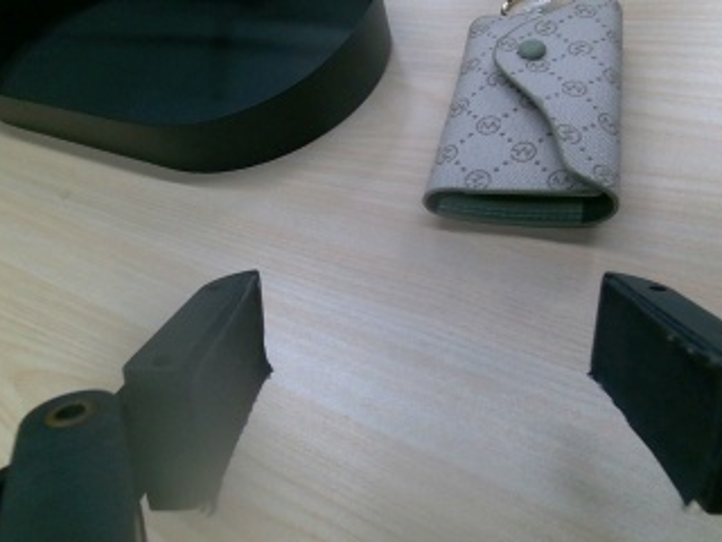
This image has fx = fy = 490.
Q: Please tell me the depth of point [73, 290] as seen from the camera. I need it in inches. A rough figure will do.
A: 8 inches
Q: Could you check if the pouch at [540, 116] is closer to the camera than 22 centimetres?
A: Yep
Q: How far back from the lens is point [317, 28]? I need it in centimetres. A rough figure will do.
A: 27 centimetres
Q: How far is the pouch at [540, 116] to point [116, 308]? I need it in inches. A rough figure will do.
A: 7 inches
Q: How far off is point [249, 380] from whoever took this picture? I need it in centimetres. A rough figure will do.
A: 9 centimetres
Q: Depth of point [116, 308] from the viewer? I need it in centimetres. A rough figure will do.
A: 20 centimetres
